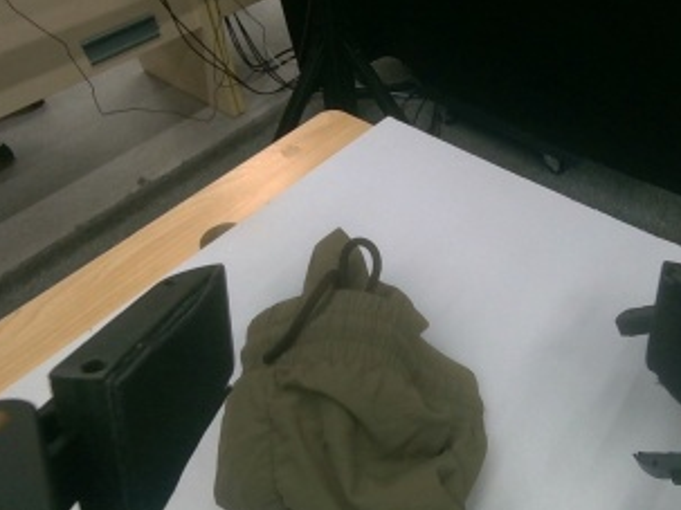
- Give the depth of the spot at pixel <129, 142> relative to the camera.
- The depth is 1.699 m.
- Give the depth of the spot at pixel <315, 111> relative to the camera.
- The depth is 1.857 m.
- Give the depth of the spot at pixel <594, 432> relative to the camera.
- The depth is 0.328 m.
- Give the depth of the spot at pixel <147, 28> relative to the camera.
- The depth is 1.400 m.
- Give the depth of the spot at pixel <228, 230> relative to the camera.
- The depth is 0.529 m.
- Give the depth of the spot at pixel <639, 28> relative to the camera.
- The depth is 0.984 m.
